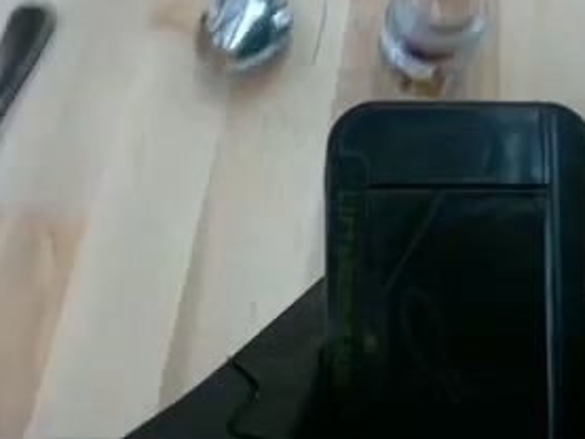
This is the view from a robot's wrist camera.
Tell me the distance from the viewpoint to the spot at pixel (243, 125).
I'd say 30 centimeters.
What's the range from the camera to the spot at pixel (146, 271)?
28 centimeters or so.
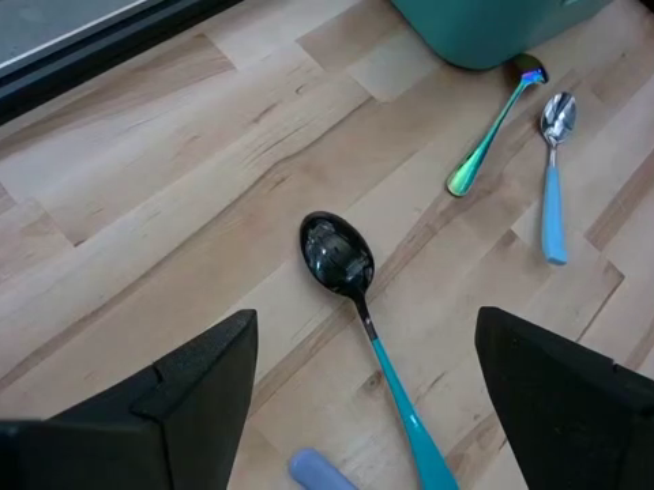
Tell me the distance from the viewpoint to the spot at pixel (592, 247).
I'd say 33 centimeters.
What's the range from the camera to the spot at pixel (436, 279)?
30 centimeters or so.
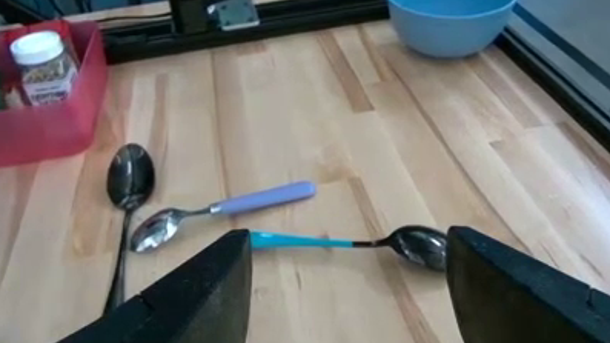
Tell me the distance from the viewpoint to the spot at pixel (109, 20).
I'd say 72 centimeters.
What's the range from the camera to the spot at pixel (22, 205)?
47 centimeters or so.
